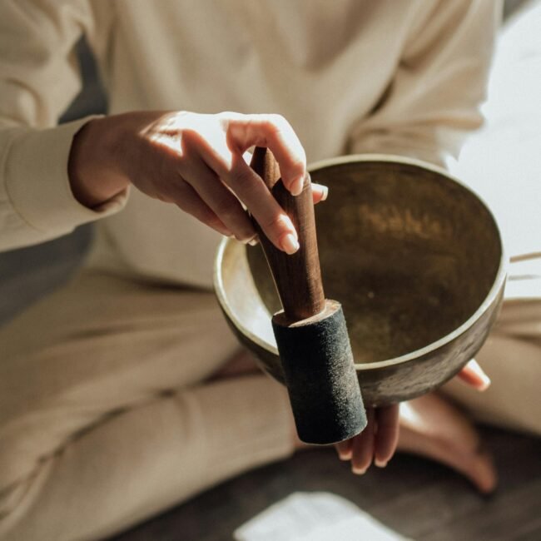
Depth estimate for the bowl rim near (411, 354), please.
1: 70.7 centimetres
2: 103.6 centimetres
1: 70.7 centimetres
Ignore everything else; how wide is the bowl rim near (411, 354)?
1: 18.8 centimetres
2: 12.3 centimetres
1: 18.8 centimetres
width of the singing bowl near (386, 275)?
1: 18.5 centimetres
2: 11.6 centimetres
1: 18.5 centimetres
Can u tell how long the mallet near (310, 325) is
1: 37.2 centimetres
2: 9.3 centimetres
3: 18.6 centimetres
3: 18.6 centimetres
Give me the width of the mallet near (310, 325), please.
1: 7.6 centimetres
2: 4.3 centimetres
2: 4.3 centimetres
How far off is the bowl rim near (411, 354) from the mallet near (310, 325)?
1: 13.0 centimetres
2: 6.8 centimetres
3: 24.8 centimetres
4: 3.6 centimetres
2: 6.8 centimetres
